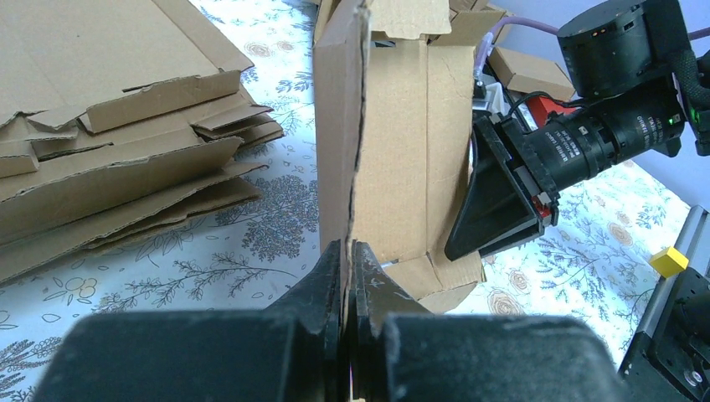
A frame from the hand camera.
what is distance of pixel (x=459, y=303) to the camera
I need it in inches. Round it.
13

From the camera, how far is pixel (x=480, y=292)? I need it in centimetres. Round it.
34

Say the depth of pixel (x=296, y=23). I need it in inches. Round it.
21

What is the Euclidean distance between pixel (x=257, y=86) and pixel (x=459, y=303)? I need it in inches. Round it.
12

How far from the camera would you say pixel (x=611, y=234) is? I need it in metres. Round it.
0.47

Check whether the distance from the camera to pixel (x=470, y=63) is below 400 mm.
yes

